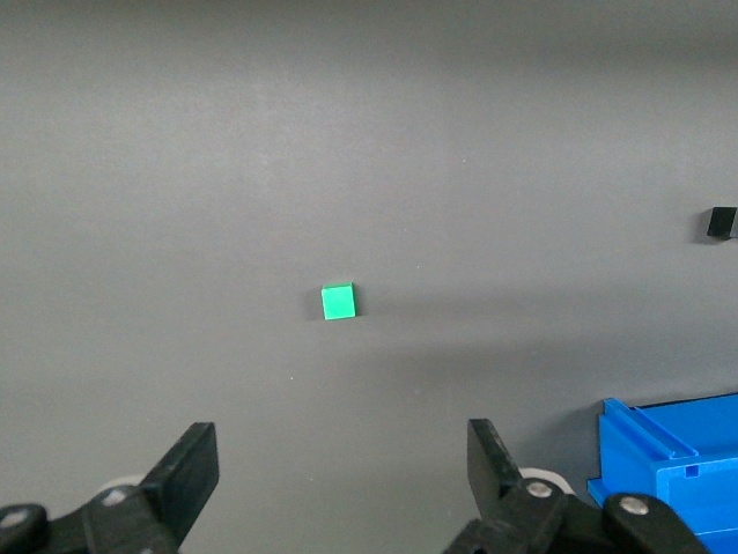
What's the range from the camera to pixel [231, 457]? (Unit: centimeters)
58.2 centimeters

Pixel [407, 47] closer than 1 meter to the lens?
Yep

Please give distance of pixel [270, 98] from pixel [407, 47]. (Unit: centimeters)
16.6 centimeters

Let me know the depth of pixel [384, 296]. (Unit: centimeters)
55.7 centimeters

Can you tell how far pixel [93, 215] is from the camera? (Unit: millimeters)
524 millimeters

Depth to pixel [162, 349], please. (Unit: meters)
0.555 meters

